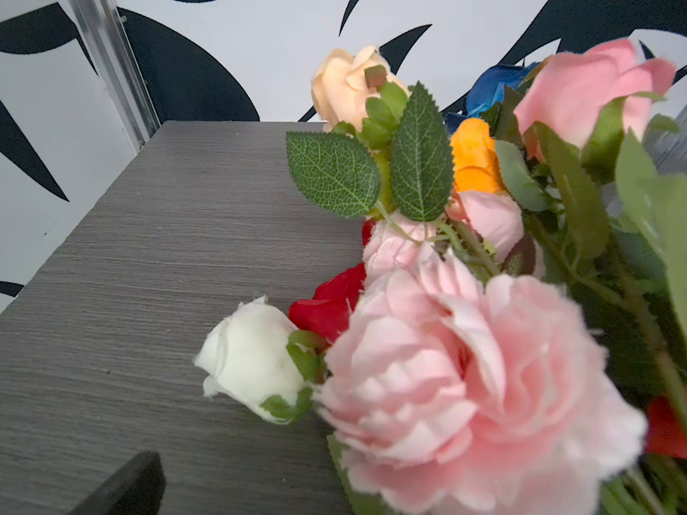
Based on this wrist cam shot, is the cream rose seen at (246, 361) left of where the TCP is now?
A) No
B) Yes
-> B
